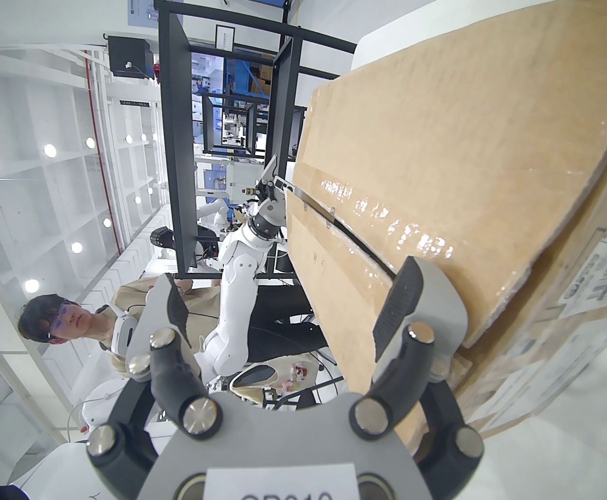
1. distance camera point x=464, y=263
Looks like 8.7 cm.
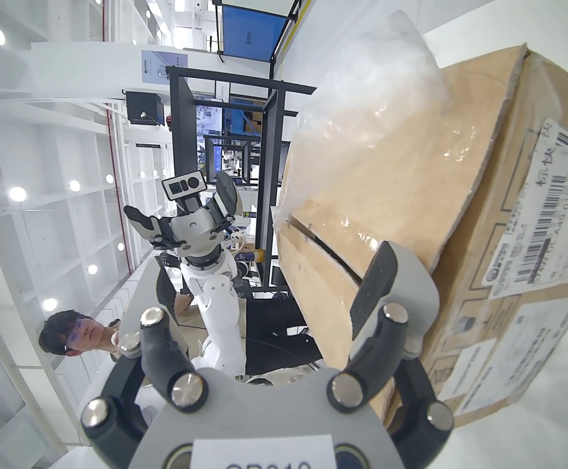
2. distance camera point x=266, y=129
Looks like 97.1 cm.
